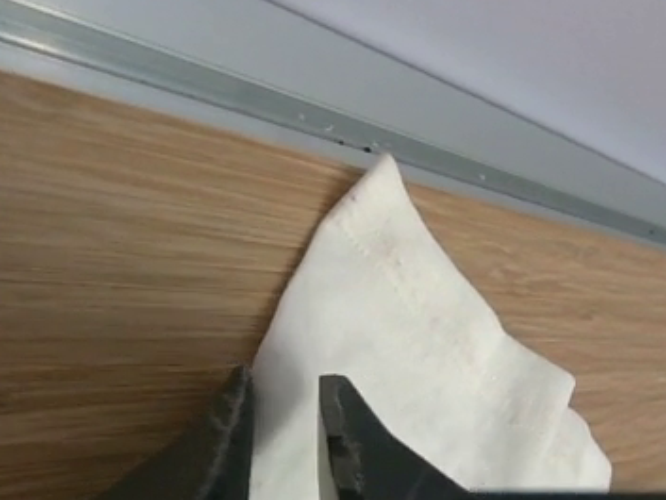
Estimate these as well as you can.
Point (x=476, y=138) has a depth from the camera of 0.253 meters.
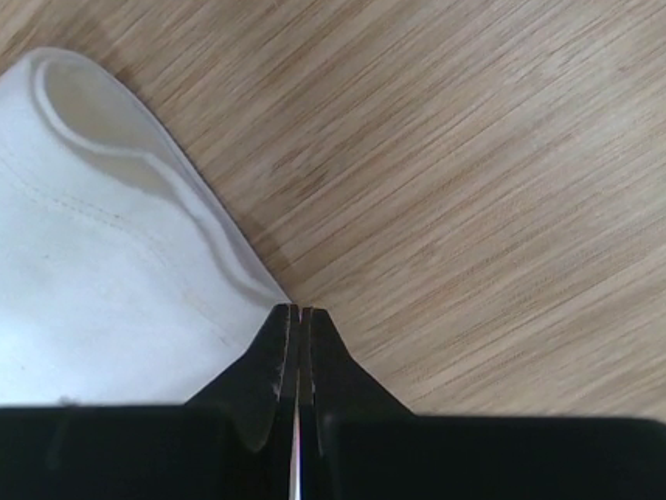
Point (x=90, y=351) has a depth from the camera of 0.162 meters.
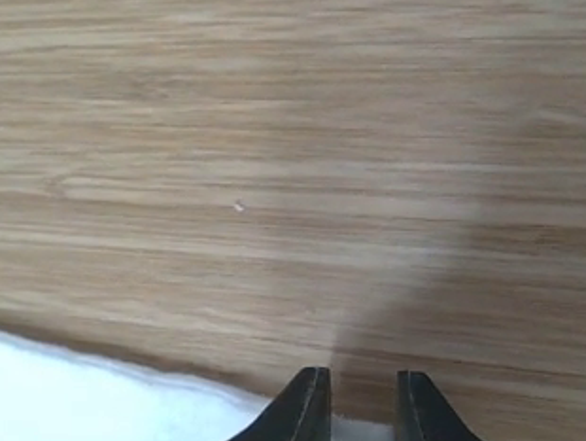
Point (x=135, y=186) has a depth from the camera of 0.175 meters.
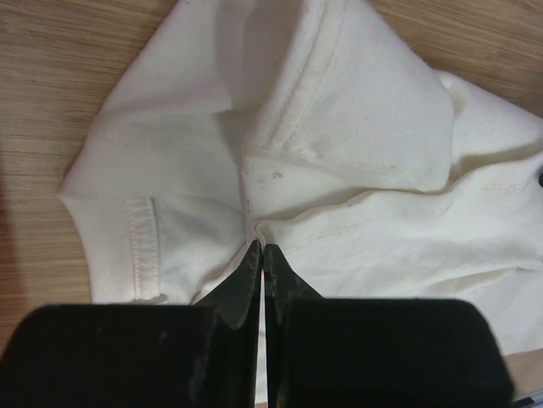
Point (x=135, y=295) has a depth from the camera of 0.152 meters.
